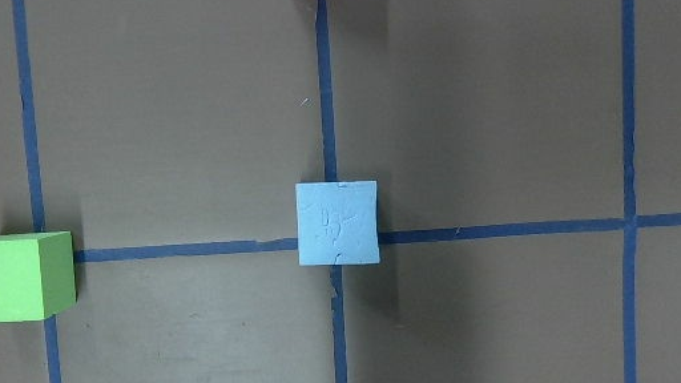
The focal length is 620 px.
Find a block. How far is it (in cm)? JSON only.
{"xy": [16, 278], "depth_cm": 44.8}
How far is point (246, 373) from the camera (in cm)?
51.3
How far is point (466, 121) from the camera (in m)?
0.493
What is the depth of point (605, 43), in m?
0.487
